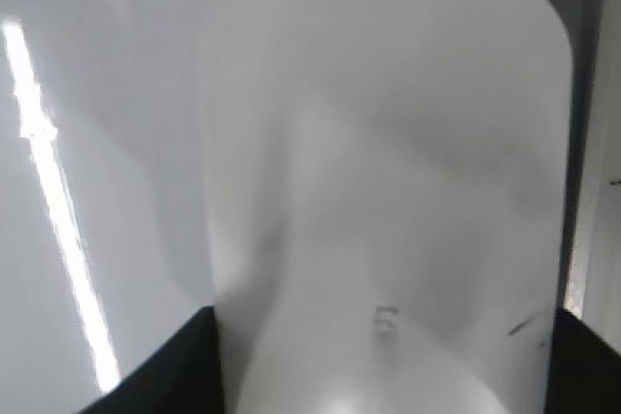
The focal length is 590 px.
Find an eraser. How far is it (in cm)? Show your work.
Location: (386, 131)
Edges: (211, 251), (559, 251)
Apparent size = 559 − 211 = 348 px
Actual size ≈ 6.0 cm
Depth = focal length × actual size ÷ apparent size = 590 × 6.0 ÷ 348 = 10.2 cm
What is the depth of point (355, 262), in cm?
10.0
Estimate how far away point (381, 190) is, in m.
0.097
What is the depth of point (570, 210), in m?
0.153
